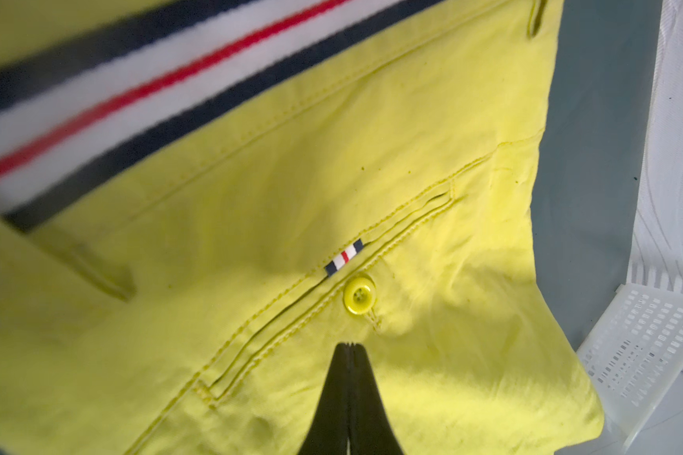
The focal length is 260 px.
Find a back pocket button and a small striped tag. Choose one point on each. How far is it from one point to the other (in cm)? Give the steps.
Back pocket button: at (359, 296), depth ~ 11.2 cm
Small striped tag: at (344, 257), depth ~ 10.5 cm
Difference across the image ~ 1.8 cm
Depth difference = 11.2 - 10.5 = 0.7 cm
Total distance = sqrt(difference across the image**2 + depth difference**2) = sqrt(1.8**2 + 0.7**2) = 1.9 cm
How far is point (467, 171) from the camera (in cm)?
12.3
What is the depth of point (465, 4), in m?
0.09
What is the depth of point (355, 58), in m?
0.08
